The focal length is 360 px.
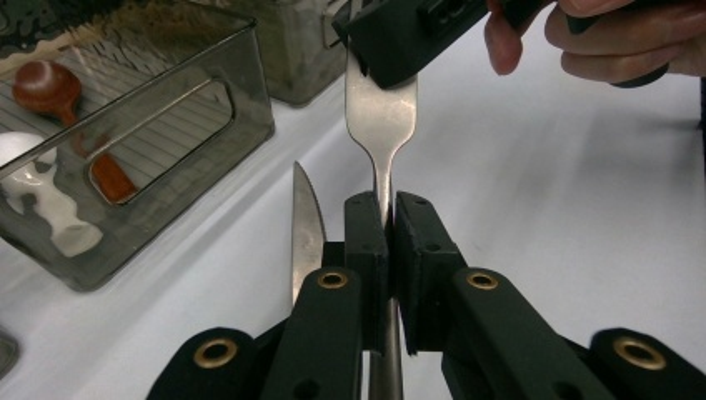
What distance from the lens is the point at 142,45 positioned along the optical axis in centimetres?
28.0

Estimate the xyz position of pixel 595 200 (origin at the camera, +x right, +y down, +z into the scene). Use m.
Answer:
(0.145, 0.000, 0.214)

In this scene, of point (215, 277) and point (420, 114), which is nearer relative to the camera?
point (215, 277)

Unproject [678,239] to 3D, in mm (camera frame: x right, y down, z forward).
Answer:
(179, 21, 197)

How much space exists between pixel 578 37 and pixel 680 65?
0.169ft

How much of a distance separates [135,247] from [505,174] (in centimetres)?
21.8

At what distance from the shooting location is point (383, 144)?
107mm

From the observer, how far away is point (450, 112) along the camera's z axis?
10.59 inches

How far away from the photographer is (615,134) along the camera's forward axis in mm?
252

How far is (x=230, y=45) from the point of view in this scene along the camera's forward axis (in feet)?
0.62

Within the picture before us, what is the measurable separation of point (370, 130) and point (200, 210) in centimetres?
14.1

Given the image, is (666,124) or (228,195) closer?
(228,195)

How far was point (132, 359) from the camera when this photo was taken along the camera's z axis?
0.16 metres

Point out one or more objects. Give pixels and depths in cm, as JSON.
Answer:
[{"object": "fork", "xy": [380, 117], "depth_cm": 10.8}]

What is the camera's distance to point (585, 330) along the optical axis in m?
0.17

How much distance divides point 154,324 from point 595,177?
263 millimetres

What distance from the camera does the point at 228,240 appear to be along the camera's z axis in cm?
19.7
